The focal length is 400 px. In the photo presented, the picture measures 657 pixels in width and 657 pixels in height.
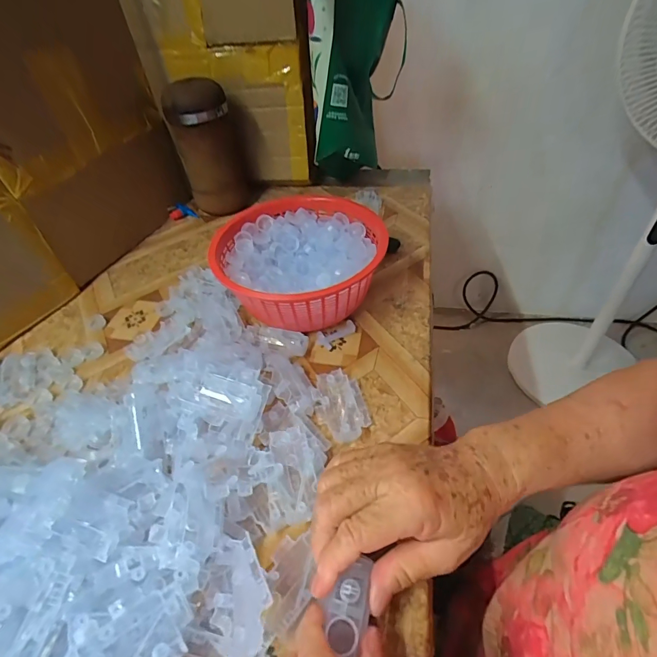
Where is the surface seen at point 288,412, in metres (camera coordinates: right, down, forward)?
(-0.035, 0.075, 0.356)

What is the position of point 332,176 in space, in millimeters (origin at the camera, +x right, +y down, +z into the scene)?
(8, -271, 715)

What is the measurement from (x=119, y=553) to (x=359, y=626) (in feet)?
0.50

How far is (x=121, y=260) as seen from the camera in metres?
0.58

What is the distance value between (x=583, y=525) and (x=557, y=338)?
1204 mm

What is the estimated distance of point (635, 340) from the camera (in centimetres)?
136.6

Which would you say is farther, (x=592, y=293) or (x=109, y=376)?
(x=592, y=293)

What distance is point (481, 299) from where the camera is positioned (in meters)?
1.59

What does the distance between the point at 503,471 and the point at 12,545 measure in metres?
0.30

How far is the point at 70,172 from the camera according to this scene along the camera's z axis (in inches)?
19.83

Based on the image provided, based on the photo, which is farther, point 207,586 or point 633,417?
point 633,417

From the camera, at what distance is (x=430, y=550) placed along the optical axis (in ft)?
0.80

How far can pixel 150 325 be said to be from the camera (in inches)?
18.78

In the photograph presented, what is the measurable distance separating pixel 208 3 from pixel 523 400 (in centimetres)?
124.9

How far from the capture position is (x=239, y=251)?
0.46 meters

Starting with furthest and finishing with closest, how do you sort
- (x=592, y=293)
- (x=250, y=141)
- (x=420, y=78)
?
(x=592, y=293) > (x=420, y=78) > (x=250, y=141)

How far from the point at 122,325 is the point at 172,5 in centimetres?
45.1

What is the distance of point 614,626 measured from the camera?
0.703 feet

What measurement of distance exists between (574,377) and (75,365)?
1330 mm

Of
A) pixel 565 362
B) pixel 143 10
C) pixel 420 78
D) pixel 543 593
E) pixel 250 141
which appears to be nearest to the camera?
pixel 543 593

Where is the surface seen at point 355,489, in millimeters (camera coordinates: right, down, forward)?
(17, 100, 248)

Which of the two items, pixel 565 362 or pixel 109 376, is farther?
pixel 565 362

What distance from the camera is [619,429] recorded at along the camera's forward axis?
0.975 ft
